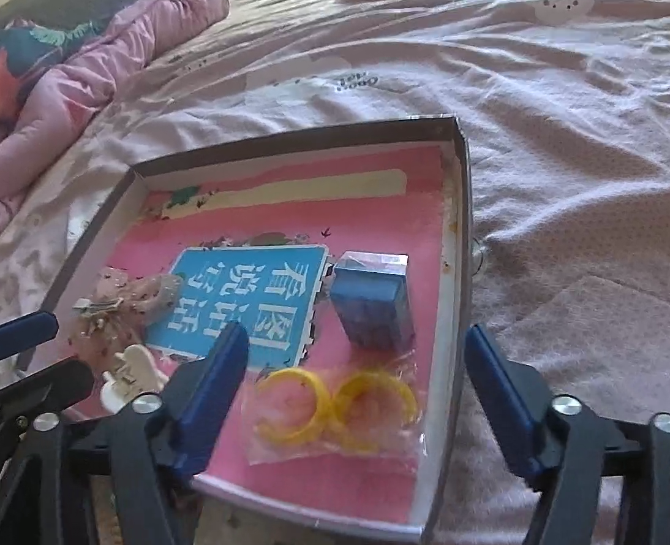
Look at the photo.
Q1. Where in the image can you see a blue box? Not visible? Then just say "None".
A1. <375, 304>

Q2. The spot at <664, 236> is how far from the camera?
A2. It's roughly 5.7in from the lens.

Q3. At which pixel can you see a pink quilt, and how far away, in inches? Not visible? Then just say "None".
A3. <54, 126>, 23.4in

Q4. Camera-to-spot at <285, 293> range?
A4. The spot at <285, 293> sits about 8.5in away.

